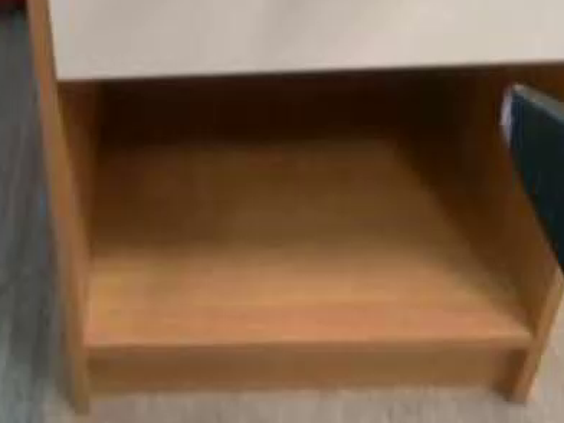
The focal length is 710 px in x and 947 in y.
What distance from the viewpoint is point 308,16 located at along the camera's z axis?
430 millimetres

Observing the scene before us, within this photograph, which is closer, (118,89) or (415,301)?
(415,301)

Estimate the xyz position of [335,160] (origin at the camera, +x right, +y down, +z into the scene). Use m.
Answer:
(0.050, -0.040, 0.725)

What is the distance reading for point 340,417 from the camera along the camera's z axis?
64.4cm

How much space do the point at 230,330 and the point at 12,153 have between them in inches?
13.53

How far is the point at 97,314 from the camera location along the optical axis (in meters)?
0.588

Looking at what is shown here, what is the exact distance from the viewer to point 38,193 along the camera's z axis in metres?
0.748

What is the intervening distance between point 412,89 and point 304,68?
371 millimetres

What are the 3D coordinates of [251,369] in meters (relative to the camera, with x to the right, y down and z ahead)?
(-0.029, 0.099, 0.622)

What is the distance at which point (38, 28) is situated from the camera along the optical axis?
408mm

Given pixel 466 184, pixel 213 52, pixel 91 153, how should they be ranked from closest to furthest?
pixel 213 52 → pixel 91 153 → pixel 466 184

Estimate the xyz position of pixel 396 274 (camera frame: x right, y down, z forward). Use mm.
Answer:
(95, 38, 653)

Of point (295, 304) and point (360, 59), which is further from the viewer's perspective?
point (295, 304)

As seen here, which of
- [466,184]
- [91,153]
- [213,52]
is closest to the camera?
[213,52]

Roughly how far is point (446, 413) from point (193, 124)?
0.309 meters

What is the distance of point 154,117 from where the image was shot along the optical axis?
732 millimetres

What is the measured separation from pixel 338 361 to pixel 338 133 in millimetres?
196

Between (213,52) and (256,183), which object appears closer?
(213,52)

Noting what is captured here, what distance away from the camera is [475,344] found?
0.629 metres

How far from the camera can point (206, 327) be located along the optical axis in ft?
1.957

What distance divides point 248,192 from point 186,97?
0.126 m

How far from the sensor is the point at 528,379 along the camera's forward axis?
65.6 cm

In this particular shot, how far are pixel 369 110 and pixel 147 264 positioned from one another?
0.282 metres
